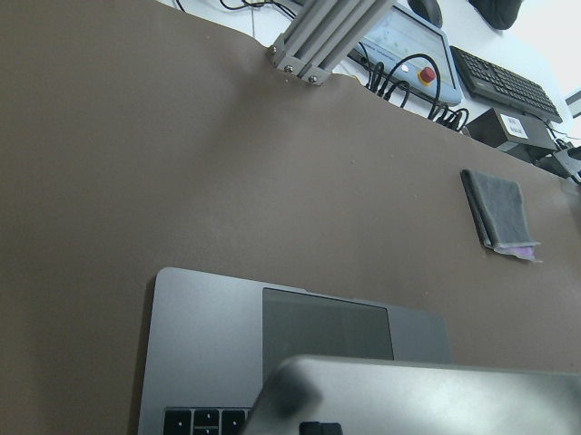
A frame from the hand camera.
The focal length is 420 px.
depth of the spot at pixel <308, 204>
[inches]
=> 16.4 inches.
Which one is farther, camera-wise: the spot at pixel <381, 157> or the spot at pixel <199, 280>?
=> The spot at pixel <381, 157>.
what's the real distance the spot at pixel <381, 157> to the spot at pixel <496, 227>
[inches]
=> 7.8 inches.
